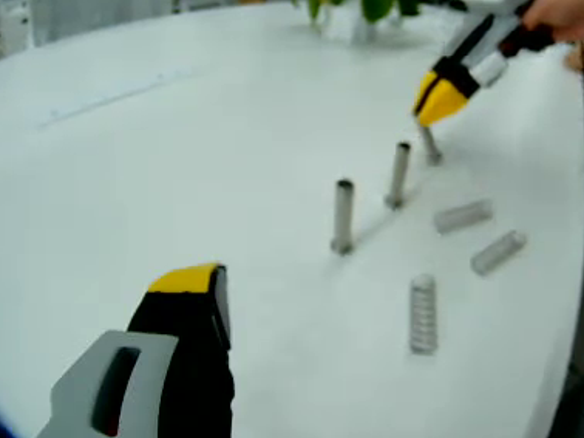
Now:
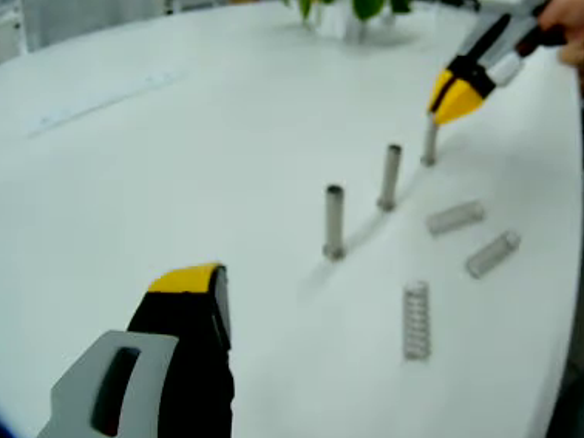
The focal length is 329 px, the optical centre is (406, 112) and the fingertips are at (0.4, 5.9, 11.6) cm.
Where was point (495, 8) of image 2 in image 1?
[479, 8]
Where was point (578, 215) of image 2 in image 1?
[583, 217]
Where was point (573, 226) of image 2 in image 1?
[578, 227]
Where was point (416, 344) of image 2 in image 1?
[423, 339]
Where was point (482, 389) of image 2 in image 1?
[487, 385]
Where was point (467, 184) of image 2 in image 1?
[475, 184]
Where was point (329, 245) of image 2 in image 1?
[338, 240]
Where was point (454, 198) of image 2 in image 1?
[463, 197]
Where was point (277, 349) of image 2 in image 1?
[281, 343]
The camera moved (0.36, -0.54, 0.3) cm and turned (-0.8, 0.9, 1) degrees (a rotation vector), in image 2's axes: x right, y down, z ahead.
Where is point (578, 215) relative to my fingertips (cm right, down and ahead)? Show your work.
Match in image 1: (583, 217)
Lens distortion: too large to triangulate
Depth ≈ 28.8 cm
Right of the camera ≈ 17.4 cm
Down from the camera ≈ 10.4 cm
From the fingertips = (right, down, depth) − fingertips = (17.4, 10.4, 28.8) − (0.4, 5.9, 11.6) = (17.0, 4.5, 17.2) cm
Between the fingers? no
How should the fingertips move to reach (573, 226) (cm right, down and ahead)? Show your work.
Match in image 1: (578, 227)
Lens distortion: too large to triangulate
Depth ≈ 27.1 cm
Right of the camera ≈ 15.9 cm
Down from the camera ≈ 10.9 cm
From the fingertips = (right, down, depth) − fingertips = (15.9, 10.9, 27.1) − (0.4, 5.9, 11.6) = (15.5, 5.0, 15.5) cm
Between the fingers? no
